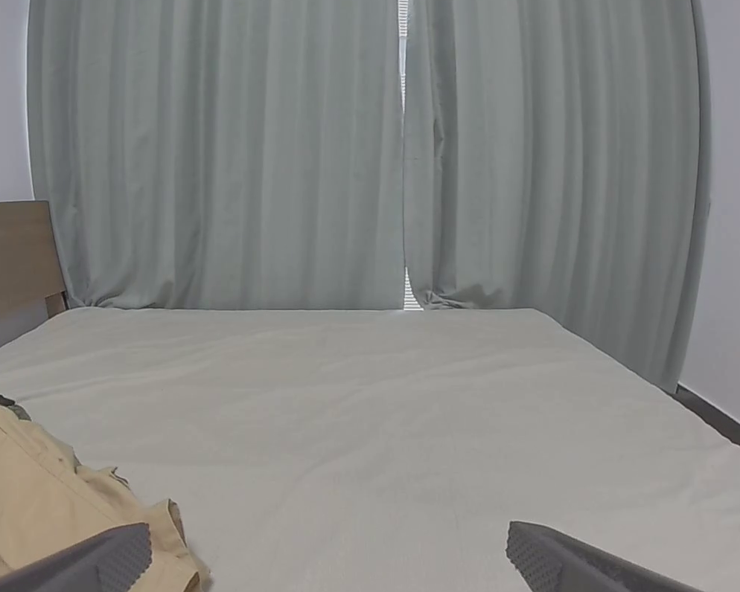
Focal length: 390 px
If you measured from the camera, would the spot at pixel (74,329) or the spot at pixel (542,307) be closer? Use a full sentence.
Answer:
Between the spot at pixel (74,329) and the spot at pixel (542,307), the lens is nearest to the spot at pixel (74,329).
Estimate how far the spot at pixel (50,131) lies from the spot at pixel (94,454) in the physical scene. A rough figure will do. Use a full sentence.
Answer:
The spot at pixel (50,131) lies at a distance from the spot at pixel (94,454) of about 1.4m.
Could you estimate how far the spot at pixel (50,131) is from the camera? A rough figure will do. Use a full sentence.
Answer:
From the viewpoint of this photo, the spot at pixel (50,131) is 1.2m away.
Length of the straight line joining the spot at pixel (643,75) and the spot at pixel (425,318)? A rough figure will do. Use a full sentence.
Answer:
The real-world distance between the spot at pixel (643,75) and the spot at pixel (425,318) is approximately 1.3m.
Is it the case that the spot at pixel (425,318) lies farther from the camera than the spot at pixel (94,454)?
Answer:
Yep
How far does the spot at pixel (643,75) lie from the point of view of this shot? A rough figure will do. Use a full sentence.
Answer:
The camera is separated from the spot at pixel (643,75) by 1.3m.
